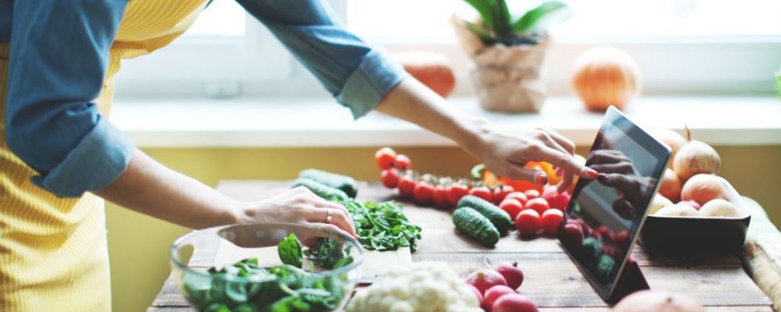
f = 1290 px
Q1. Pick the nearer of the tablet and the onion at pixel <605, 78>.
A1. tablet

Q2. Let me know the depth of the shirt cuff at pixel <90, 162>. Use metres. No need to be exact. Number only.
A2. 1.5

Q3. How far into the scene is the cucumber at pixel <332, 180>, counting from the camera in metres? No need to be exact. Number only.
A3. 2.1

Q4. Please report the distance between the lens and the point at <76, 118>. Use metres. No need to be exact. Number only.
A4. 1.5

Q5. Where along the depth axis is the point at <292, 156>, counting from the camera in metres? No need to be exact. Number only.
A5. 2.5

Q6. Range to the point at <609, 13> in metres? No need to be exact. Number only.
A6. 2.7

